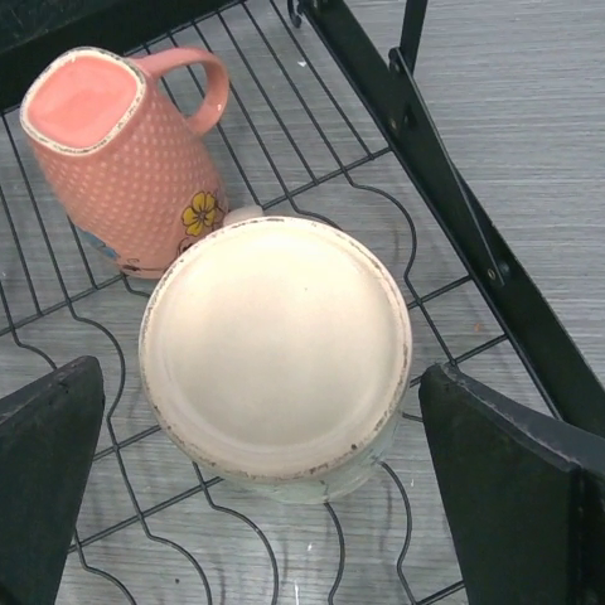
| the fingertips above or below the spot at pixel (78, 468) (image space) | Above. |
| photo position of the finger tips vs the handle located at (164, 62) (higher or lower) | Lower. |
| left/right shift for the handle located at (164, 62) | Left: 1.8 inches. |
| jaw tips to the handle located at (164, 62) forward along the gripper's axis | 6.5 inches. |
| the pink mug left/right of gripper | Left. |
